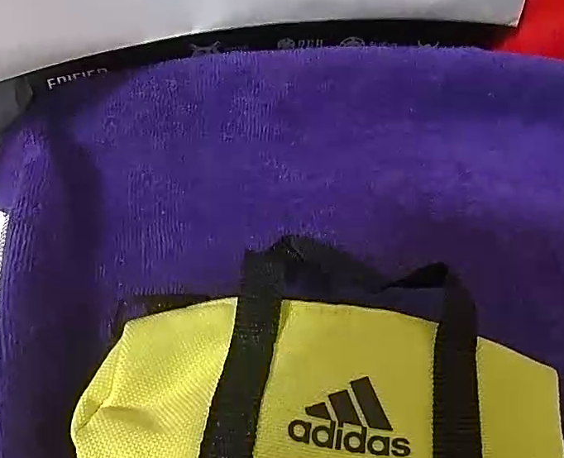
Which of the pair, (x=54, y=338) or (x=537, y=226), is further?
(x=537, y=226)

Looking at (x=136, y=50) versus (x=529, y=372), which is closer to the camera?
(x=529, y=372)

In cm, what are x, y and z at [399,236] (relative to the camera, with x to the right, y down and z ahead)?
(3.8, 0.2, 16.5)

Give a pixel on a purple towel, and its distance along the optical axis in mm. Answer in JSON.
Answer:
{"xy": [421, 171], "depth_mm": 184}

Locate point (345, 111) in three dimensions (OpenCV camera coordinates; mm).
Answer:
(22, -44, 183)

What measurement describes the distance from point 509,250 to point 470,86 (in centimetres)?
6.9

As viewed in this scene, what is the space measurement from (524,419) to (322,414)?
0.149 ft

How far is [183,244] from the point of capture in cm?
15.8

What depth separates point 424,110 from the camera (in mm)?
189

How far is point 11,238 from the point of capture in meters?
0.128

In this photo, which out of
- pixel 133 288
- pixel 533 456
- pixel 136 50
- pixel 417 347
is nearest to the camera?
pixel 533 456

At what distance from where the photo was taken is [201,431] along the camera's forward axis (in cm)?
9.1

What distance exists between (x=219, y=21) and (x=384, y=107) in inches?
2.70

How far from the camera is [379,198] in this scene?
0.573ft

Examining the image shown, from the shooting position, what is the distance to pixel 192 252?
0.515 ft

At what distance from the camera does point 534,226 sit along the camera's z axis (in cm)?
17.0

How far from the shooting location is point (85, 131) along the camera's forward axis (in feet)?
0.534

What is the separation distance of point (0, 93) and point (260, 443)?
18.6cm
